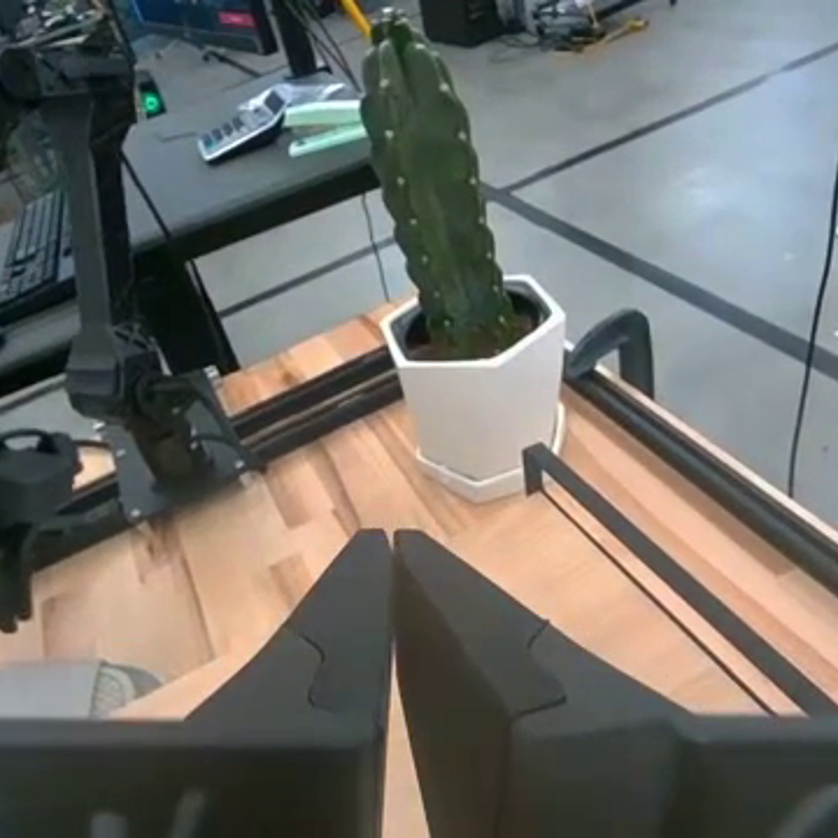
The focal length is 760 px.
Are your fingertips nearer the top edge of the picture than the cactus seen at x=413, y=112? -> No.
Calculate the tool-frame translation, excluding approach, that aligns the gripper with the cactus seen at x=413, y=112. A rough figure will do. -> Shift 4 centimetres right and 7 centimetres up.
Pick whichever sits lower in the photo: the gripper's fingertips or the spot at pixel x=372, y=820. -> The spot at pixel x=372, y=820 is lower in the photo.
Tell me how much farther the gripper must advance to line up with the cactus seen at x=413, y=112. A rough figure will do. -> Around 42 centimetres to go.
